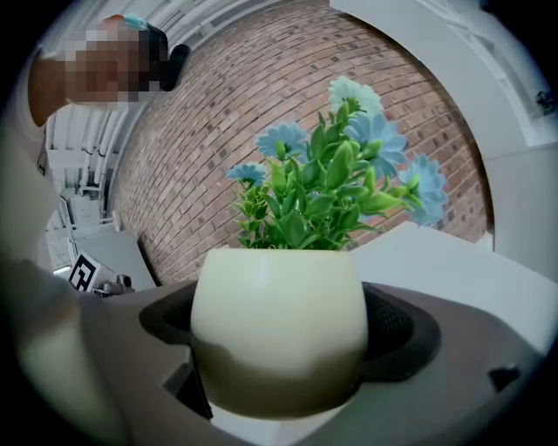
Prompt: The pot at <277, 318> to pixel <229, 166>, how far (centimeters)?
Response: 56.5 centimeters

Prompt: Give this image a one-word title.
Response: Flowers

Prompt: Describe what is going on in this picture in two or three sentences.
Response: A cream-coloured pot of light blue flowers and green leaves is held between the dark jaws of a gripper, seen through a wide fisheye lens. Behind it are a brick-patterned surface and white surfaces. A person with a blurred-out face is at the upper left, and a black-and-white square marker is visible at the lower left.

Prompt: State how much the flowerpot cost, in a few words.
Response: Can't tell from the photo.

